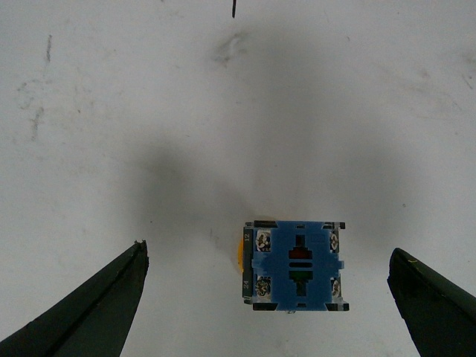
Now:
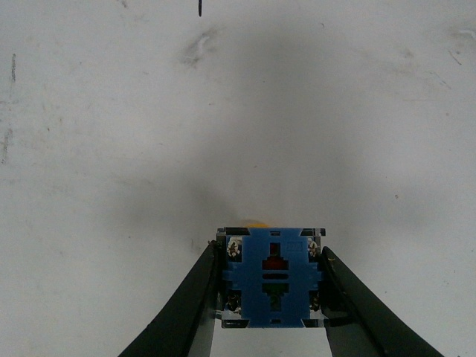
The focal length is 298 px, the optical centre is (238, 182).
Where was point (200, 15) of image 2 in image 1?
[233, 16]
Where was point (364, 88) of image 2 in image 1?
[382, 101]
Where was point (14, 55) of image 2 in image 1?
[50, 36]
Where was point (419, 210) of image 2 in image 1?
[424, 220]
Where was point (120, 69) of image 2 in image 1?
[152, 60]
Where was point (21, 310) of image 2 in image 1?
[42, 282]
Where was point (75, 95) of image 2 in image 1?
[107, 81]
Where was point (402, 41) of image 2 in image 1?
[420, 61]
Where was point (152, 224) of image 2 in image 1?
[174, 212]
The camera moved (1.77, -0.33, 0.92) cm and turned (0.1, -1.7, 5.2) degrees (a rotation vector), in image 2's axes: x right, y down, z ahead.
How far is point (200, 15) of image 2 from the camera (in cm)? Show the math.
Same point in image 1: (233, 16)
Lens distortion: small
With the camera's turn undone = (233, 16) rotated by (-0.1, 1.7, -5.2) degrees = (227, 18)
Shift in x = 227 - 200 = 27 px
Pixels from centre = 227 - 238 = -11 px
Depth = (focal length * move right - pixels from centre * move ahead) / shift = (298 * 1.77 - (-11) * 0.92) / 27 = (527.46 - (-10.12)) / 27 = 537.58 / 27 = 19.9 cm
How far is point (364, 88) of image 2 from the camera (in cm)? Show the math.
Same point in image 1: (382, 101)
Lens distortion: small
With the camera's turn undone = (382, 101) rotated by (-0.1, 1.7, -5.2) degrees = (385, 87)
Shift in x = 385 - 364 = 21 px
Pixels from centre = 385 - 238 = 147 px
Depth = (focal length * move right - pixels from centre * move ahead) / shift = (298 * 1.77 - 147 * 0.92) / 21 = (527.46 - 135.24) / 21 = 392.22 / 21 = 18.7 cm
